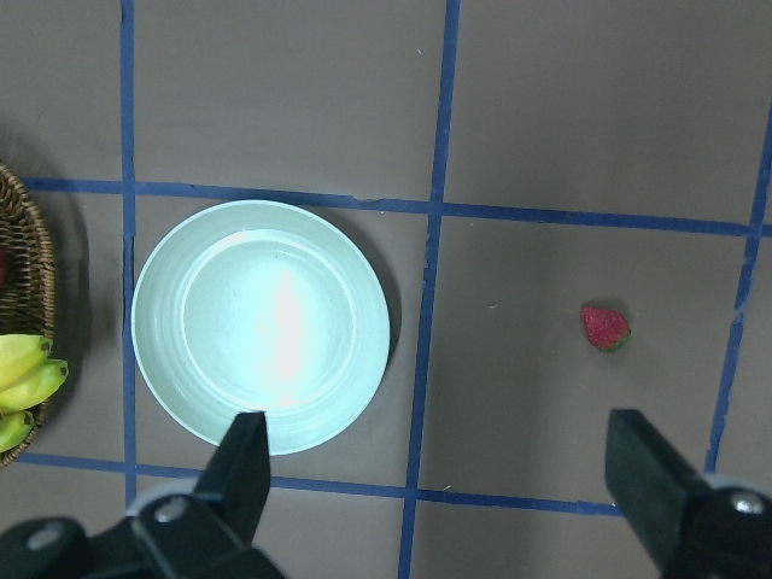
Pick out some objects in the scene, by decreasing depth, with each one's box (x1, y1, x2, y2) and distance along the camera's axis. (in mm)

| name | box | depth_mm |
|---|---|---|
| brown wicker basket | [0, 162, 55, 468] | 442 |
| white plate | [131, 200, 390, 455] | 440 |
| red strawberry | [580, 305, 631, 352] | 411 |
| yellow banana | [0, 410, 34, 452] | 407 |
| yellow banana | [0, 359, 69, 413] | 392 |
| yellow banana | [0, 334, 52, 391] | 370 |

